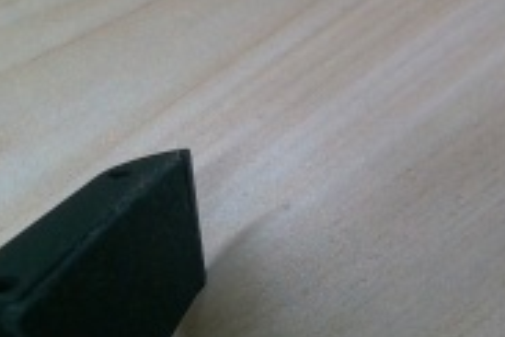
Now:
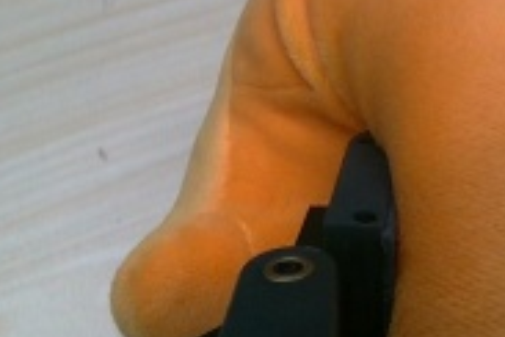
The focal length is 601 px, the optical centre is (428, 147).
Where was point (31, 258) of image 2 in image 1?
out of view
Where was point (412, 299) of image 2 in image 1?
out of view
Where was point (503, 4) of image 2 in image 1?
out of view
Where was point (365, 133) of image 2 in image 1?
out of view
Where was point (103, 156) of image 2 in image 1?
out of view
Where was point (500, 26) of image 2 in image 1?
out of view
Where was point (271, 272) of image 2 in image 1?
on the gripper
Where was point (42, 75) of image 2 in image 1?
out of view
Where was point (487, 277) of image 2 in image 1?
out of view
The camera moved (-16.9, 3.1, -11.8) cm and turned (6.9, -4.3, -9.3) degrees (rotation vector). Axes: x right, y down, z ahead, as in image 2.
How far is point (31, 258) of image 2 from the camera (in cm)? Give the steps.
Same point in image 1: out of view, so can't triangulate
Estimated depth ≈ 19.1 cm
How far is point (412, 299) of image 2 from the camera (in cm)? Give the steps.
Same point in image 1: out of view, so can't triangulate
Estimated depth ≈ 8.0 cm
